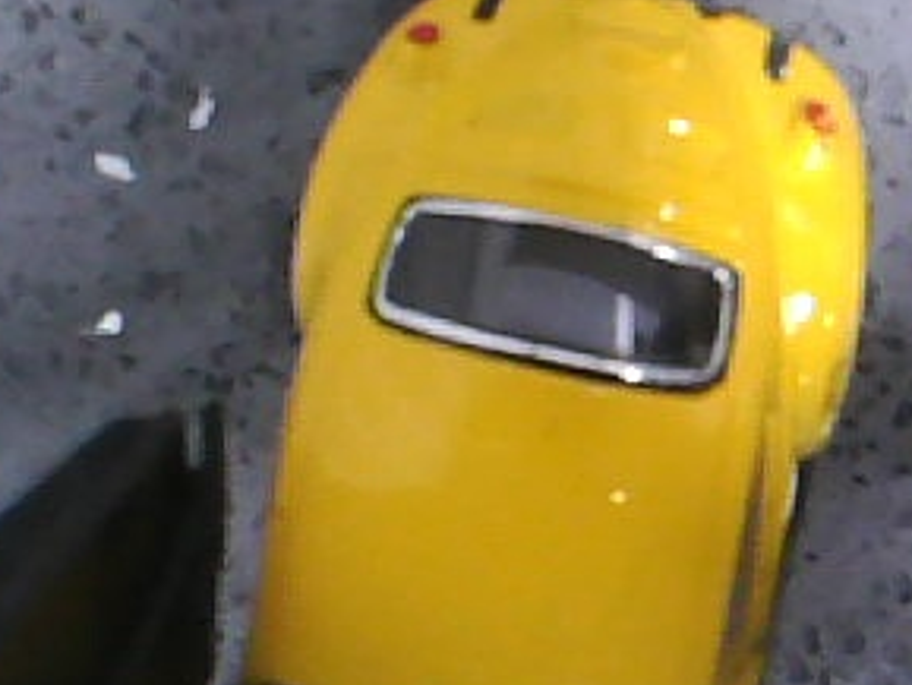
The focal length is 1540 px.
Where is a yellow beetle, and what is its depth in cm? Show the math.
Location: (582, 254)
Edge pixels: (285, 461), (780, 544)
Size in the image = sqrt((780 - 285)^2 + (544 - 461)^2) = 502 px
True size: about 3.7 cm
Distance = focal length * true size / size in the image = 1540 * 3.7 / 502 = 11.4 cm
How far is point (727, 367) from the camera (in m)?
0.109
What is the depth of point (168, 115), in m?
0.148
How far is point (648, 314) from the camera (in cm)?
10.9
